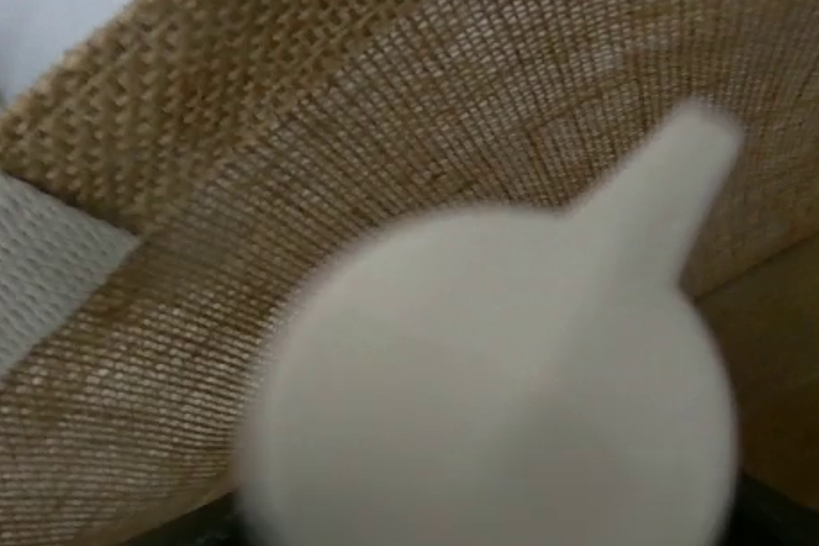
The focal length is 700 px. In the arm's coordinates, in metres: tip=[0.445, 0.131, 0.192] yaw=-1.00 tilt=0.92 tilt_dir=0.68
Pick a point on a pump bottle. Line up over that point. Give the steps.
Pump bottle: pixel (493, 471)
Where the gripper would land: (500, 462)
Gap right in the image: about 0.006 m
Gap up in the image: about 0.002 m
Image right, in the arm's axes = (cos(yaw), sin(yaw)) = (cos(-1.00), sin(-1.00)) = (0.540, -0.841)
Image up, in the arm's axes = (-sin(yaw), cos(yaw)) = (0.841, 0.540)
Move = gap right * image right + gap up * image up = 0.006 * (0.540, -0.841) + 0.002 * (0.841, 0.540) = (0.005, -0.004) m
Target = tip + move = (0.445, 0.131) + (0.005, -0.004) = (0.450, 0.127) m
Length of the move = sqrt(0.005^2 + (-0.004)^2) = 0.006 m
Lined up to begin with (within 0.02 m)? 0.006 < 0.02, so yes
